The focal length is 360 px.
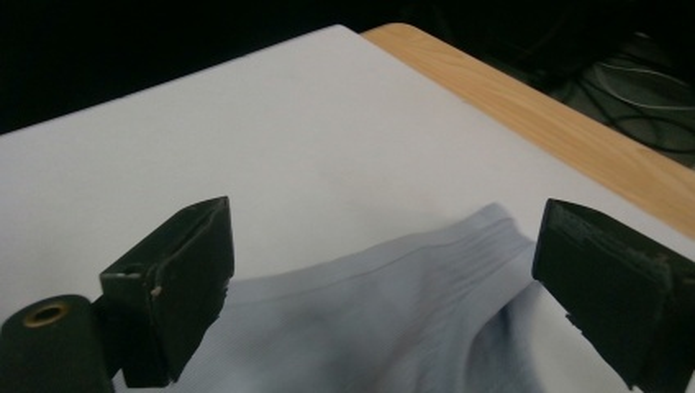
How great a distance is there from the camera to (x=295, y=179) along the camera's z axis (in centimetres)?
26.2

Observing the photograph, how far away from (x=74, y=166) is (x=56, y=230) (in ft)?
0.21

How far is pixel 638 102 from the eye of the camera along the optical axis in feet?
4.41

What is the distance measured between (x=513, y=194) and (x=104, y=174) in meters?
0.30

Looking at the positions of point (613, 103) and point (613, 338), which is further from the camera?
point (613, 103)

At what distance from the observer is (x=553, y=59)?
1231mm

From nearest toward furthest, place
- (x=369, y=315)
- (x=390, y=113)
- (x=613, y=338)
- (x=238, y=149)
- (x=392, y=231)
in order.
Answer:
1. (x=613, y=338)
2. (x=369, y=315)
3. (x=392, y=231)
4. (x=238, y=149)
5. (x=390, y=113)

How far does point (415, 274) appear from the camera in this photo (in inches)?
6.28

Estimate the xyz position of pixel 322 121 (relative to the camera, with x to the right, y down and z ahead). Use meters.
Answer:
(-0.021, -0.063, 0.305)

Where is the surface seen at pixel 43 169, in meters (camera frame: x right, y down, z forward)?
(-0.234, -0.021, 0.273)

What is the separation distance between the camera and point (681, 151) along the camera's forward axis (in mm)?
1166

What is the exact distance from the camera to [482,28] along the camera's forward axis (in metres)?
1.27

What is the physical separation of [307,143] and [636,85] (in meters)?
1.69

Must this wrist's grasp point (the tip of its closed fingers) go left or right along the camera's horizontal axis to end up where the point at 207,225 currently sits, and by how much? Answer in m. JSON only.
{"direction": "left", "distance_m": 0.039}

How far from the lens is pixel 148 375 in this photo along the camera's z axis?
0.209 feet

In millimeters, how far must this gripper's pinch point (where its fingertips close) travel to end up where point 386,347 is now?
60

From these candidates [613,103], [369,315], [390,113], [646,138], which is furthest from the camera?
[613,103]

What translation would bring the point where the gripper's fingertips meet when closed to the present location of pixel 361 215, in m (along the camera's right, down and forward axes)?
(0.001, 0.006, 0.126)

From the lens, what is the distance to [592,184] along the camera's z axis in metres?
0.25

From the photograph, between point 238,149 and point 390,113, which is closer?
point 238,149

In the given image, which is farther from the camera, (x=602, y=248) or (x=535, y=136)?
(x=535, y=136)

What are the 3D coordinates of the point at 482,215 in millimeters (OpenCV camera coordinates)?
(77, 11, 202)

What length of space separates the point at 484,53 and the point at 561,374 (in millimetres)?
1375

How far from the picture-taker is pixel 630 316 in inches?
2.59

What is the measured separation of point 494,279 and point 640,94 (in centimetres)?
167.7

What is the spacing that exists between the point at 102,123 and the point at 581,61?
1661 mm

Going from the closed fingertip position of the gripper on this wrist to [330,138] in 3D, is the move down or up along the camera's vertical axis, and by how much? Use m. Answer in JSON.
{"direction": "up", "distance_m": 0.054}
